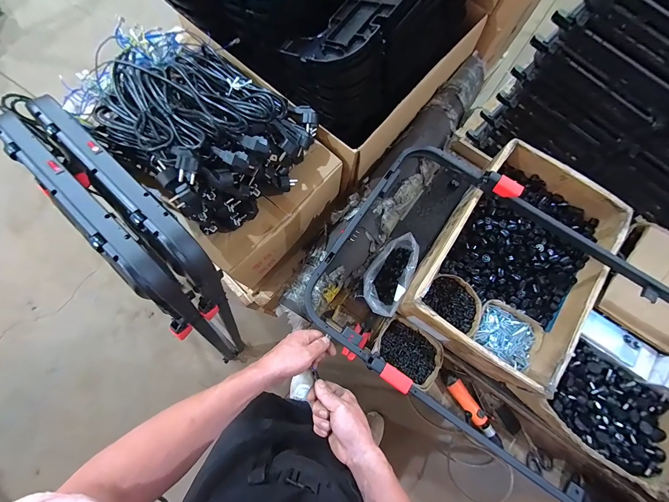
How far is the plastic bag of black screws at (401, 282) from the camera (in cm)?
77.1
